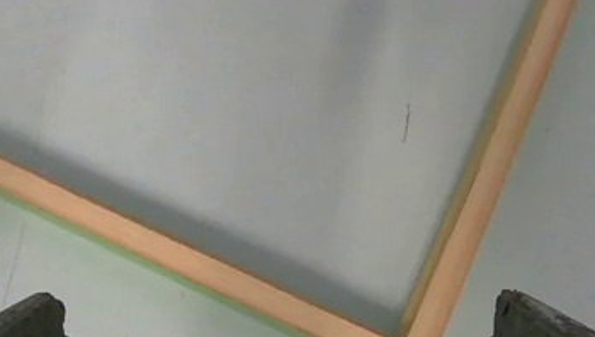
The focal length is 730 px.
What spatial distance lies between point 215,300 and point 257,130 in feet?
0.325

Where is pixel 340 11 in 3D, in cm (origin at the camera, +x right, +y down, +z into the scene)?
(2.5, -9.2, 44.2)

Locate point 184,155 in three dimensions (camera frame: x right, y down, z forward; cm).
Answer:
(-6.2, -0.6, 40.3)

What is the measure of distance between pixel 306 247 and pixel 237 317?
52 millimetres

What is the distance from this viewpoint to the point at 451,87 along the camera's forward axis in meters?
0.422

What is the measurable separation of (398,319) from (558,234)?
0.098m

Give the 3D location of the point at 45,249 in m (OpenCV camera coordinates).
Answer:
(-0.133, 0.042, 0.378)

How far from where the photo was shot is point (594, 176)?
401 mm

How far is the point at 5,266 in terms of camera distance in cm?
37.4

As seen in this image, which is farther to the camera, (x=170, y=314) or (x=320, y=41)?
(x=320, y=41)

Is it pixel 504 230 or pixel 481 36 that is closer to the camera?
pixel 504 230

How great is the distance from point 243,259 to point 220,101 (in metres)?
0.094

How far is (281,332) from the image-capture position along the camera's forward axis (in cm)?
36.3

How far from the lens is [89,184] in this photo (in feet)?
1.293

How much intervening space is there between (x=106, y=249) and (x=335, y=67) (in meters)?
0.165

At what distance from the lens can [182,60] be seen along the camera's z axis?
1.399 feet

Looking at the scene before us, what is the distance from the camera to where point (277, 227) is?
0.387 m

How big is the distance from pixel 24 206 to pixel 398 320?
0.672 feet

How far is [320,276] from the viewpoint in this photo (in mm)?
376

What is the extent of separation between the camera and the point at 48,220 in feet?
1.262

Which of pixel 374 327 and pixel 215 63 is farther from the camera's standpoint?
pixel 215 63
